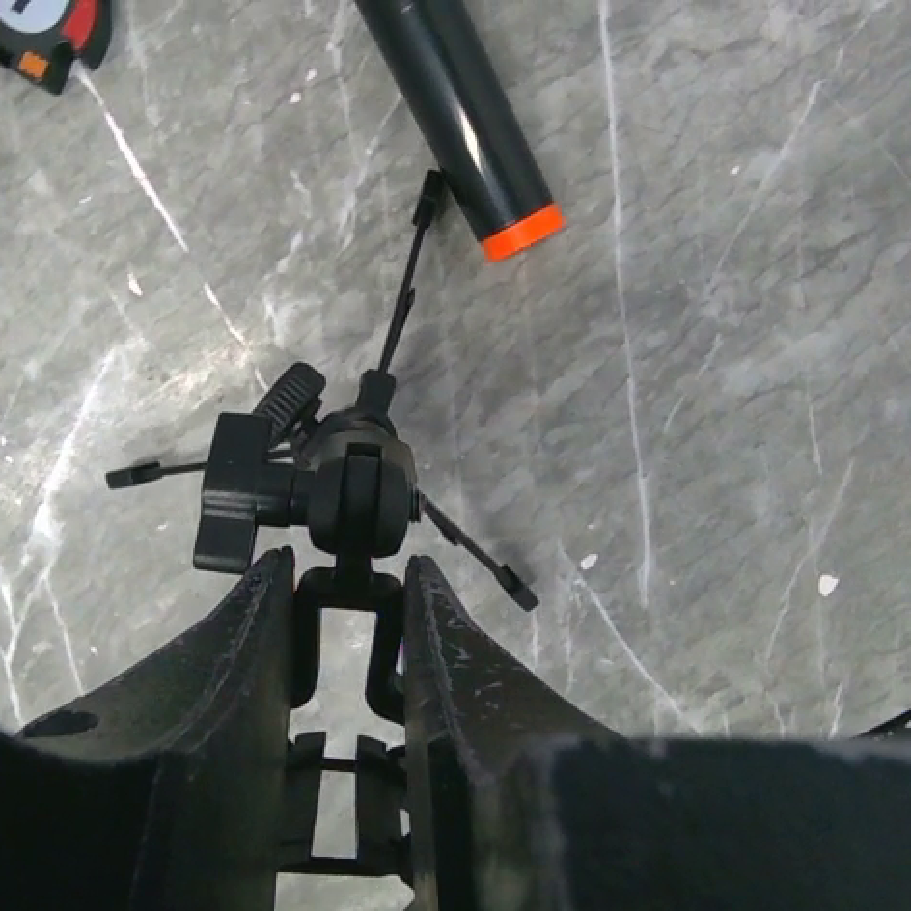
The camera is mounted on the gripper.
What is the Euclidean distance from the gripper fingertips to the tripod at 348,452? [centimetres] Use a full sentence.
The tripod at 348,452 sits 2.4 cm from the gripper's fingertips.
